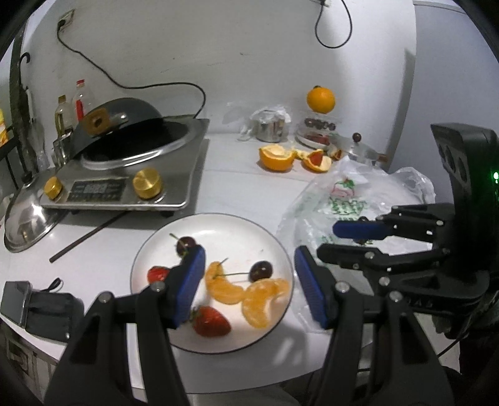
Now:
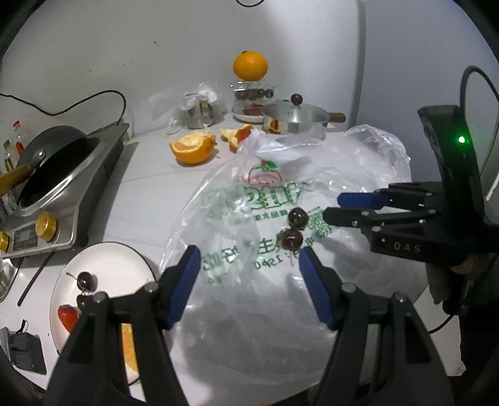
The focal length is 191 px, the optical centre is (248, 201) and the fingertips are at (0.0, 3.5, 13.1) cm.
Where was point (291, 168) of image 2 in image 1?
[361, 189]
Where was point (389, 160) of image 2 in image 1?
[422, 194]
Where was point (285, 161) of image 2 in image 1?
[359, 182]
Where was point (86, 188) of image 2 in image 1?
[194, 164]
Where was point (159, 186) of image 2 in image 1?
[247, 181]
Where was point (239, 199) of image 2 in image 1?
[325, 204]
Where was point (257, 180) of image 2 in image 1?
[337, 193]
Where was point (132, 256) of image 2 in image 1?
[250, 230]
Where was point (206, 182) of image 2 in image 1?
[309, 187]
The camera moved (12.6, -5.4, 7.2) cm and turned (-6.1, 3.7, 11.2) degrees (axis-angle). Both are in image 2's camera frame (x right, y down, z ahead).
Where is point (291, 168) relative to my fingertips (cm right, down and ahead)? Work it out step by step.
Same point in image 1: (361, 189)
Lens distortion: too large to triangulate
Depth by eye: about 26.6 cm
Right of the camera: about 6.2 cm
Down from the camera: about -4.7 cm
Offset = (right, down, depth) - fingertips = (6.2, -4.7, 26.6) - (0.0, 3.5, 13.1) = (6.2, -8.2, 13.5) cm
Between the fingers? no
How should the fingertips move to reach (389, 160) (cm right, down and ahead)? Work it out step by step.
Same point in image 1: (422, 194)
Lens distortion: too large to triangulate
Depth by eye: about 21.5 cm
Right of the camera: about 20.5 cm
Down from the camera: about -6.0 cm
Offset = (right, down, depth) - fingertips = (20.5, -6.0, 21.5) - (0.0, 3.5, 13.1) = (20.5, -9.5, 8.4) cm
Between the fingers? no
